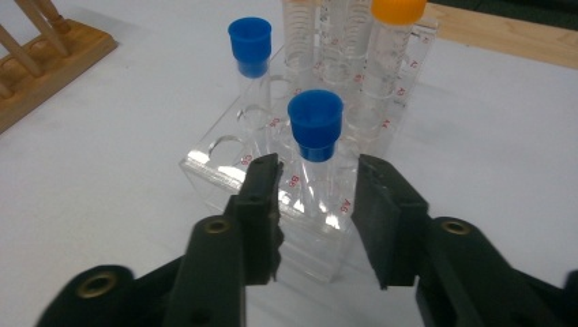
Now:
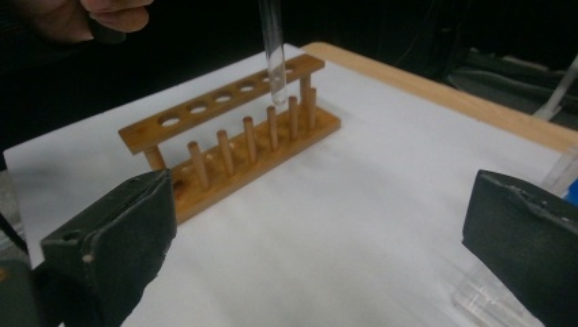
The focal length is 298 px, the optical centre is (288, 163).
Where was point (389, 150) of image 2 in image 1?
[175, 60]
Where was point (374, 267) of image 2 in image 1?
[134, 210]
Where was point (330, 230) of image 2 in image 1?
[86, 181]
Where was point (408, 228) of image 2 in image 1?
[183, 149]
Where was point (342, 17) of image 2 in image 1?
out of view
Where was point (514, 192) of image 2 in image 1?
on the gripper
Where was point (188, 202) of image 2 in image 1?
out of view
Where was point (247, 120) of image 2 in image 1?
out of view
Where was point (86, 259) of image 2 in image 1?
on the gripper
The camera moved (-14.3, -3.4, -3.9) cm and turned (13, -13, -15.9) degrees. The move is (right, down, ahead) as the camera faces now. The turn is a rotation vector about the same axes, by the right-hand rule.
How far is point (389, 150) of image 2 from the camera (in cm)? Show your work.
Match in image 1: (175, 60)
Lens distortion: small
Corrected for the turn = (175, 60) rotated by (-13, 13, 15.9) degrees = (271, 119)
Disparity in x = 271 - 389 = -118 px
Pixels from centre = 271 - 288 = -17 px
Depth = (focal length × move right - pixels from centre × move ahead) / disparity = (298 × (-14.3) - (-17) × (-3.9)) / (-118) = (-4261.4 - 66.3) / (-118) = -4327.7 / (-118) = 36.7 cm
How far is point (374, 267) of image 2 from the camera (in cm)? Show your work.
Match in image 1: (134, 210)
Lens distortion: small
Corrected for the turn = (134, 210) rotated by (-13, 13, 15.9) degrees = (191, 240)
Disparity in x = 191 - 374 = -183 px
Pixels from centre = 191 - 288 = -97 px
Depth = (focal length × move right - pixels from centre × move ahead) / disparity = (298 × (-14.3) - (-97) × (-3.9)) / (-183) = (-4261.4 - 378.3) / (-183) = -4639.7 / (-183) = 25.4 cm
